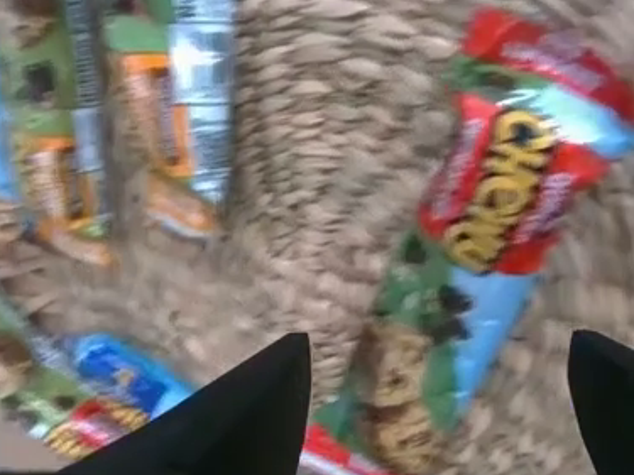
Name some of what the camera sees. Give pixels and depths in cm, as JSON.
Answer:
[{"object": "red-and-green bar", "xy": [474, 274], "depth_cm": 12.5}]

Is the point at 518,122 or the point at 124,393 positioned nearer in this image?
the point at 518,122

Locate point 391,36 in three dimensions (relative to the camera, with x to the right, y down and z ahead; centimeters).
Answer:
(1.8, -4.8, 13.3)

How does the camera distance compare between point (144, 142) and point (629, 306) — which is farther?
point (144, 142)

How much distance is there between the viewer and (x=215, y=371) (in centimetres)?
21.8

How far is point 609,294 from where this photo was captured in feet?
0.42

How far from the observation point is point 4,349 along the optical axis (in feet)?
0.79

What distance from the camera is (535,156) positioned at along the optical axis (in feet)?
0.35

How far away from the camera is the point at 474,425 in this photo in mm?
162

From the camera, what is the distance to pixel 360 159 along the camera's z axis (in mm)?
150

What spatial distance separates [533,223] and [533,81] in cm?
2.9

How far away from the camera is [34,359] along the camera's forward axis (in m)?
0.24

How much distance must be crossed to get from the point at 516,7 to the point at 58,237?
0.545 ft

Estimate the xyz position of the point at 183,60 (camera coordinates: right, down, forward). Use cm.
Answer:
(-3.3, -4.5, 14.6)

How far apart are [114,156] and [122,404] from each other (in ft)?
0.32

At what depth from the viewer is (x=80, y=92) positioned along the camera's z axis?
0.18 m

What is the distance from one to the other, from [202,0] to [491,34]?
0.235 ft

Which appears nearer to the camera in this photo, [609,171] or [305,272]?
[609,171]
